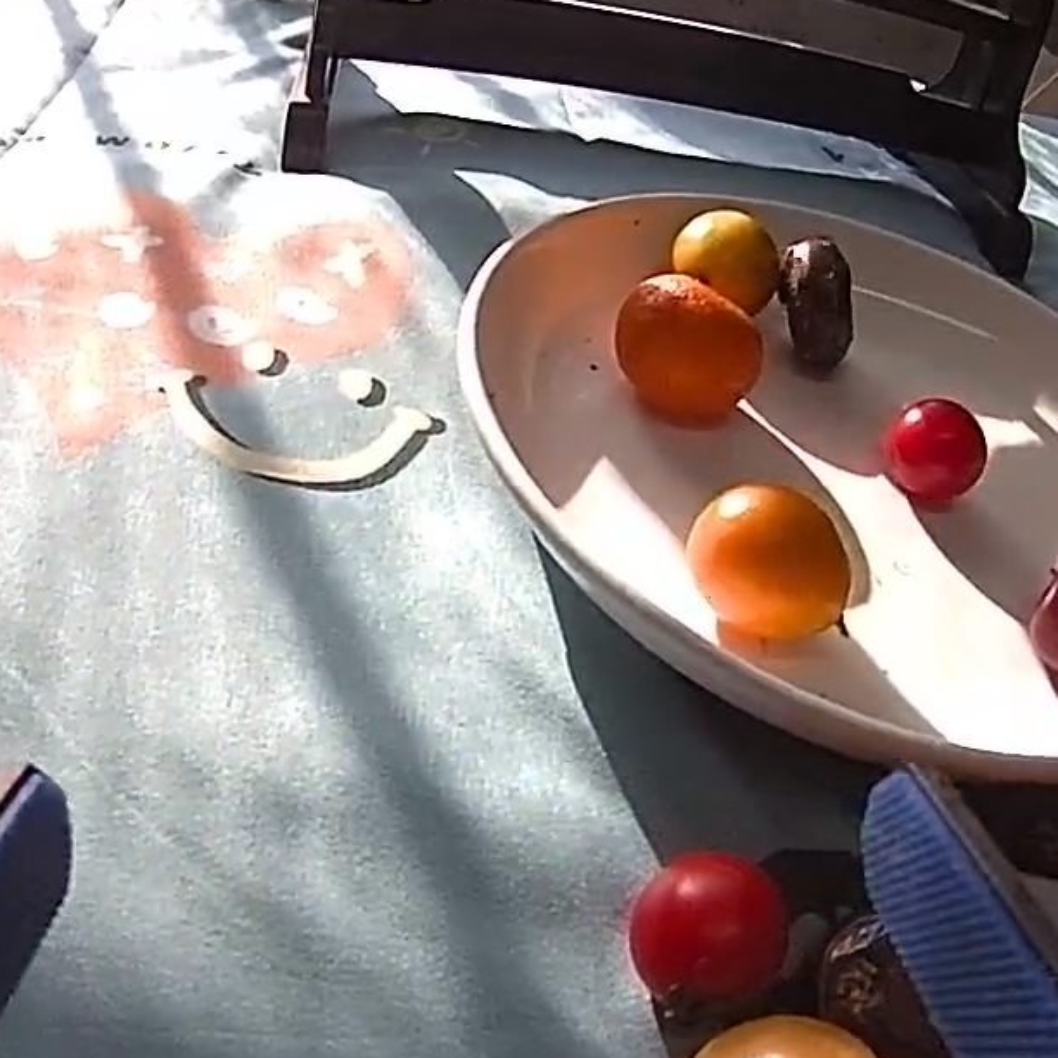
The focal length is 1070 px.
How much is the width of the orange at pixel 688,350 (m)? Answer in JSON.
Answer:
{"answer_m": 0.045}
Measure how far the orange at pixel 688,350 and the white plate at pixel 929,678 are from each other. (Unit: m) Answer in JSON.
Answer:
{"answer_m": 0.112}
